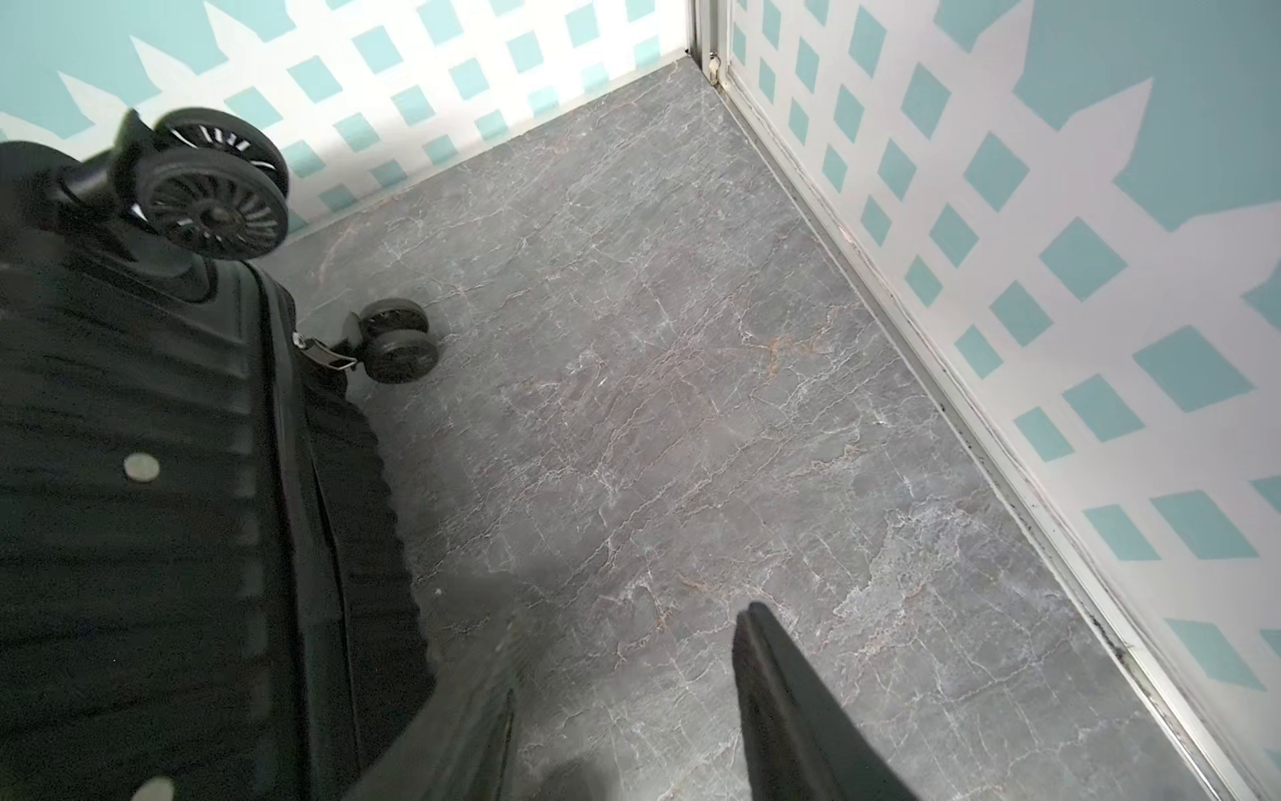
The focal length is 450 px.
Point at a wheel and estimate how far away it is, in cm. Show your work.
Pixel: (211, 204)
Endpoints: (209, 256), (213, 150)
Apparent size = sqrt((213 - 209)^2 + (256 - 150)^2) = 106 px
True size: about 4.8 cm
Depth = focal length * true size / apparent size = 450 * 4.8 / 106 = 20.4 cm
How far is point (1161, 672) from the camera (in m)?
0.240
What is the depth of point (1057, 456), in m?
0.279
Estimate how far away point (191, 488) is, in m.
0.195
